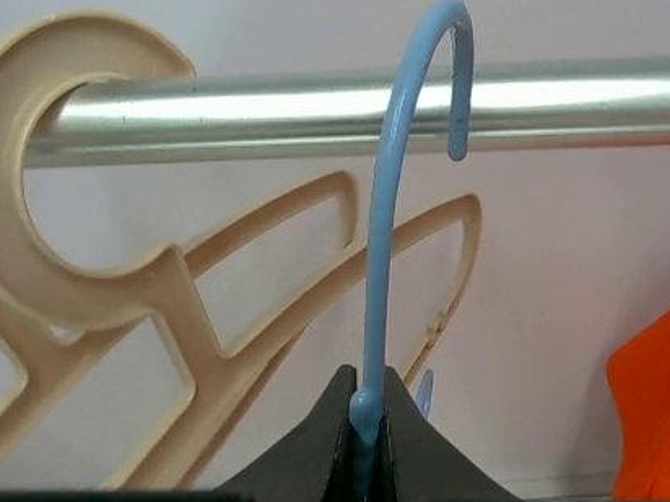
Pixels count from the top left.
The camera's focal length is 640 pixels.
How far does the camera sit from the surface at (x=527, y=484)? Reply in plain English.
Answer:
The surface at (x=527, y=484) appears at a camera distance of 63.3 centimetres.
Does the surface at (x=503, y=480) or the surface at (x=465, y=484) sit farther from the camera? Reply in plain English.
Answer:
Of the two, the surface at (x=503, y=480) and the surface at (x=465, y=484), the farther is the surface at (x=503, y=480).
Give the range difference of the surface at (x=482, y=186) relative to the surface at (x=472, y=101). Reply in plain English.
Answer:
In this image, the surface at (x=482, y=186) is behind the surface at (x=472, y=101) by roughly 29.3 centimetres.
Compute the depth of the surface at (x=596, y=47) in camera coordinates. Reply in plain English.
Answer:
The surface at (x=596, y=47) lies at roughly 37.5 centimetres from the camera.
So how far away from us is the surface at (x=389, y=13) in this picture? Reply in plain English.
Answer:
The camera sees the surface at (x=389, y=13) at a depth of 37.0 centimetres.
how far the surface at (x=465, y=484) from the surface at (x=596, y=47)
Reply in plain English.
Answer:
The direct distance between the surface at (x=465, y=484) and the surface at (x=596, y=47) works out to 36.0 centimetres.
